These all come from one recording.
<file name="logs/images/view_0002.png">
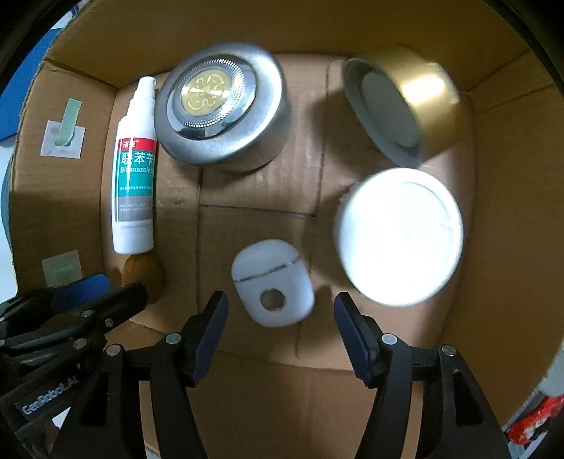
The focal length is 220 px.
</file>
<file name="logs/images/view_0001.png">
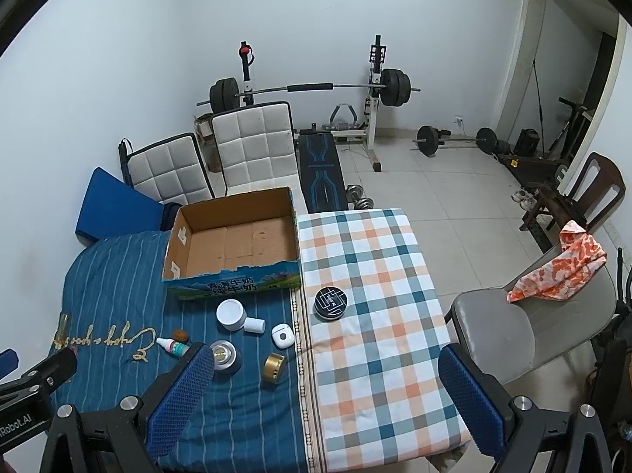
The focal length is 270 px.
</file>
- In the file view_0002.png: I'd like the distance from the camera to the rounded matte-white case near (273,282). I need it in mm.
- It's roughly 130 mm from the lens.
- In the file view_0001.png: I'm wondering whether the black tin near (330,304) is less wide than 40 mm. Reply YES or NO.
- NO
